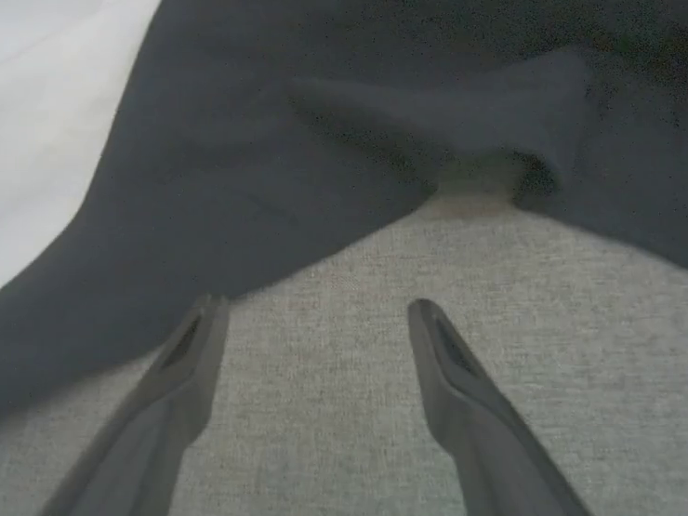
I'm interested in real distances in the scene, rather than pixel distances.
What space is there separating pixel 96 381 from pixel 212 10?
13.7 cm

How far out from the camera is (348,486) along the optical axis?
0.125 m

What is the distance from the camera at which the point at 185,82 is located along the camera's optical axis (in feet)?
0.540

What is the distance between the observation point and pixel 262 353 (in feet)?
0.484

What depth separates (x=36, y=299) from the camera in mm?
159

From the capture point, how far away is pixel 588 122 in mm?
166

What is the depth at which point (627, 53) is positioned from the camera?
172 mm

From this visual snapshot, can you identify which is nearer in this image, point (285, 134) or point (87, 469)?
point (87, 469)

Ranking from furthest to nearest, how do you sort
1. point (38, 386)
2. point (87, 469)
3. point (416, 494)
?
point (38, 386)
point (416, 494)
point (87, 469)

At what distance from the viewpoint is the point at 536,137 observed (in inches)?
5.90

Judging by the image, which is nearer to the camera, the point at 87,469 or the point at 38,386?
the point at 87,469

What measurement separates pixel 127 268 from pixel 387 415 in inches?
4.12

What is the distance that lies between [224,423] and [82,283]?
3.00 inches

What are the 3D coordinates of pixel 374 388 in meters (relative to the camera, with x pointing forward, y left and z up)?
(0.136, -0.009, -0.038)

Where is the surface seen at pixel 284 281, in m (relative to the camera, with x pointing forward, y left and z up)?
(0.163, 0.022, -0.008)

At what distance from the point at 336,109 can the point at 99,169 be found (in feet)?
0.305

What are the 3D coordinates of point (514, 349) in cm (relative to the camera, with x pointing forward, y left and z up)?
(13.7, -4.9, -2.6)

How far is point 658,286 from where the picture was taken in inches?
5.52

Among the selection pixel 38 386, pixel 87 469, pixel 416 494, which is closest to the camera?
pixel 87 469

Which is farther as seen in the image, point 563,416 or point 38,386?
point 38,386

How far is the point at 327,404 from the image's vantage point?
0.446 ft

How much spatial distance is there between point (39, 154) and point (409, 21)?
15.1cm

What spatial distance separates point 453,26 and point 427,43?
10mm
